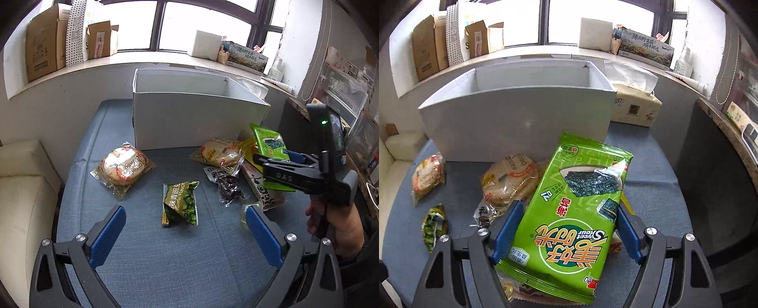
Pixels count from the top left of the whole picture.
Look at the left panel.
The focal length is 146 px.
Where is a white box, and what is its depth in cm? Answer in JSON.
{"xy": [190, 123], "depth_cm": 26.5}
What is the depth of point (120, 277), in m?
0.126
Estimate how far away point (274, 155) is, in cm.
22.8
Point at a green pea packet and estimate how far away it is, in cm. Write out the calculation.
Pixel: (181, 204)
Opposite edges: (162, 203), (195, 204)
Size in the image = √((195 − 162)² + (204 − 203)²) = 33 px
Real size ≈ 4.6 cm
Depth = focal length × real size ÷ size in the image = 146 × 4.6 ÷ 33 = 20.4 cm
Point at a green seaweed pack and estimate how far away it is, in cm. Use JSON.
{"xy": [269, 142], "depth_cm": 24.5}
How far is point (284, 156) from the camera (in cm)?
22.7
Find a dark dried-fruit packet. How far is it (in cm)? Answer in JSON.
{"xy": [227, 185], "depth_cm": 23.8}
